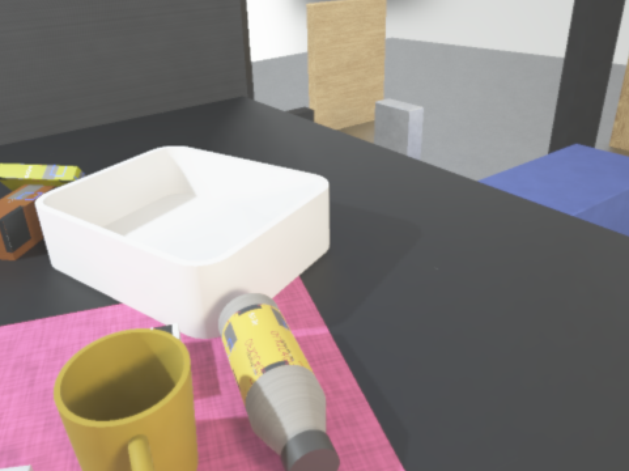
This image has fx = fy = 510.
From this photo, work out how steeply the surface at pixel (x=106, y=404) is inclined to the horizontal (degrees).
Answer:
roughly 87°
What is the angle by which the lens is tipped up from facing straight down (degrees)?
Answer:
roughly 61°
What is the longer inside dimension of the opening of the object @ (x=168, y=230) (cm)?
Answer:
roughly 23.6 centimetres
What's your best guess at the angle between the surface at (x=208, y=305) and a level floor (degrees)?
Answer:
roughly 90°
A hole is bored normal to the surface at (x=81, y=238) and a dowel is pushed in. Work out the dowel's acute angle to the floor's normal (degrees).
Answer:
roughly 90°
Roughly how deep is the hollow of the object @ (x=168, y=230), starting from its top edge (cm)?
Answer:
roughly 6.3 centimetres
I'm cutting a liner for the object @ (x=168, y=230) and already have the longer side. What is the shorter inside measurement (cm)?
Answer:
roughly 18.7 centimetres
